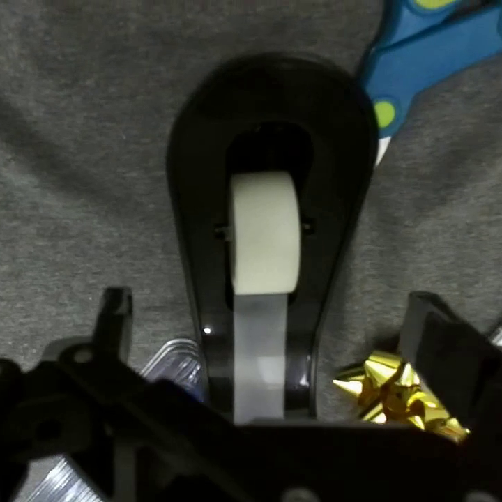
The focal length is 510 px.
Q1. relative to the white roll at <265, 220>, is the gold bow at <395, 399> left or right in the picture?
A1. Right.

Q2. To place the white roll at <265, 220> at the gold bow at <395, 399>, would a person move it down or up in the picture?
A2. Down.

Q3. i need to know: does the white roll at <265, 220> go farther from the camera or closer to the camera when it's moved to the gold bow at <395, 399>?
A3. Farther.

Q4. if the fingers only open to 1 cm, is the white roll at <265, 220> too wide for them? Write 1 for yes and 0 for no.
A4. 1

